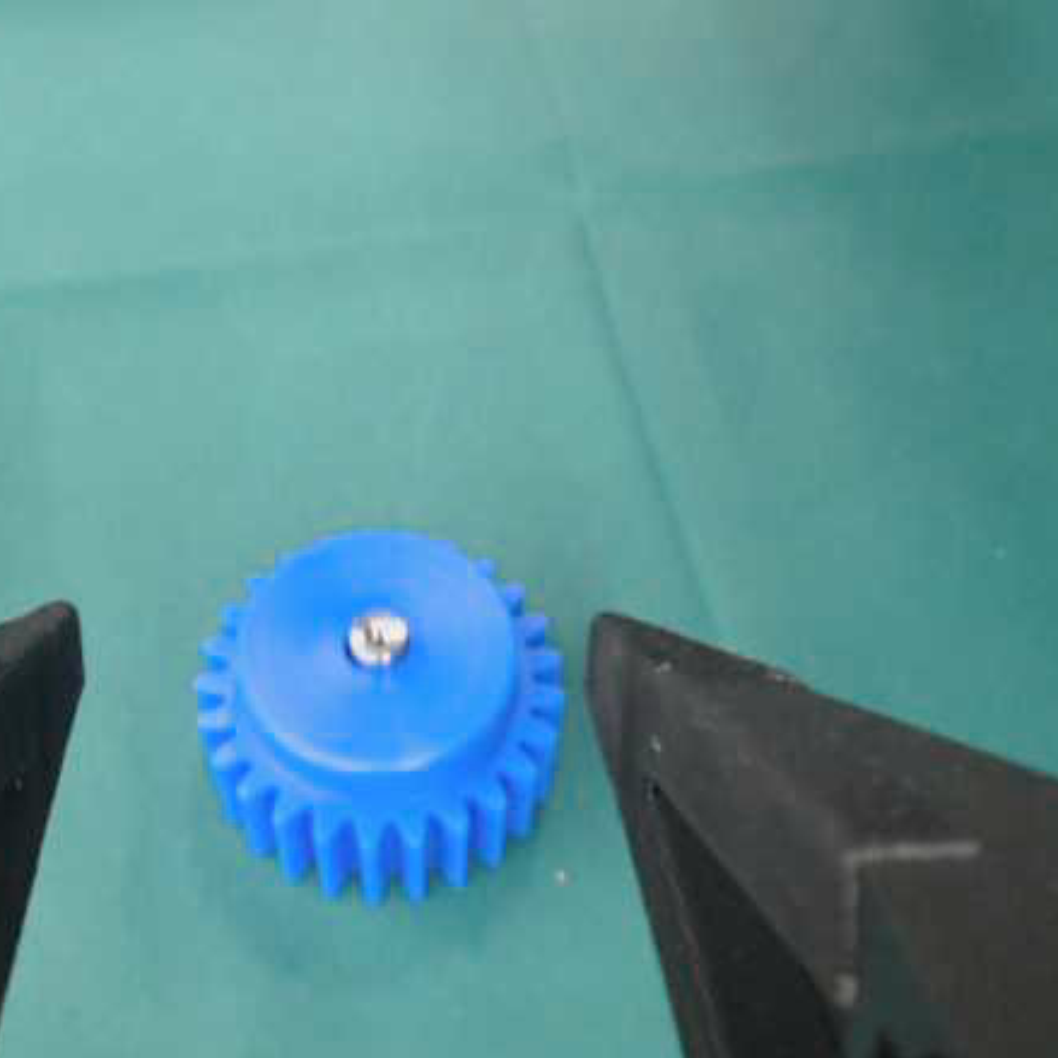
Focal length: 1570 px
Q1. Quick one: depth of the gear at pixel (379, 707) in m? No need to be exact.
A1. About 0.32 m.

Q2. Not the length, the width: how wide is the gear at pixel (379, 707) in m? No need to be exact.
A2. Looks like 0.08 m.

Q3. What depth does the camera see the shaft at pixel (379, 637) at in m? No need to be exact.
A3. It's 0.32 m away.

